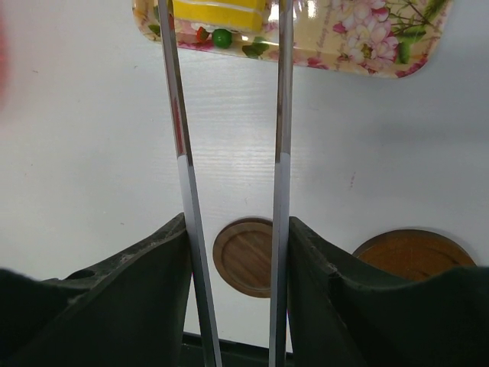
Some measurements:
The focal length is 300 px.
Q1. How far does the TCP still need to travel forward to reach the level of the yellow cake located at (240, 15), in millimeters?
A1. Approximately 127 mm

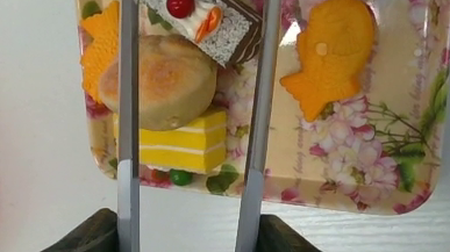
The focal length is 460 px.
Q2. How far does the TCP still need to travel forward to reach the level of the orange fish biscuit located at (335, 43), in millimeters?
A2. Approximately 99 mm

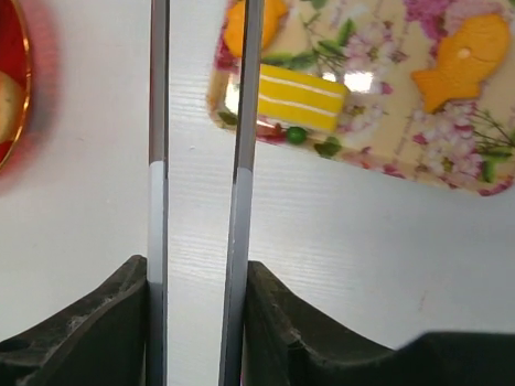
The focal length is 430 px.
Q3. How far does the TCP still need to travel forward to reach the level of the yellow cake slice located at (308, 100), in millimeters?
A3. Approximately 159 mm

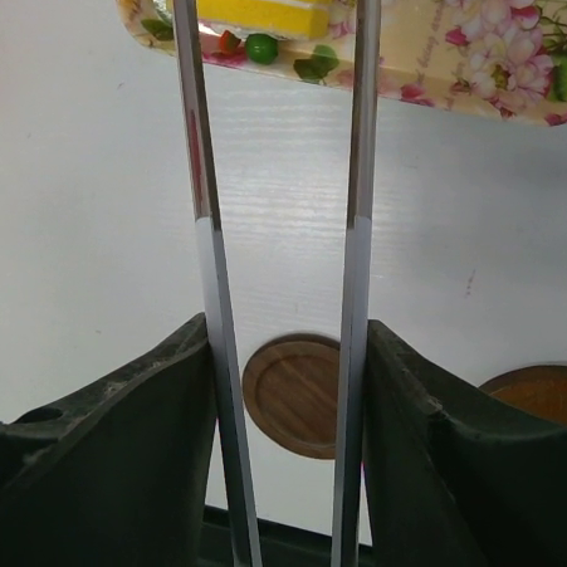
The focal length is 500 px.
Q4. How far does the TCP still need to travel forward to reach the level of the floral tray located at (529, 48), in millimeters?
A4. Approximately 112 mm

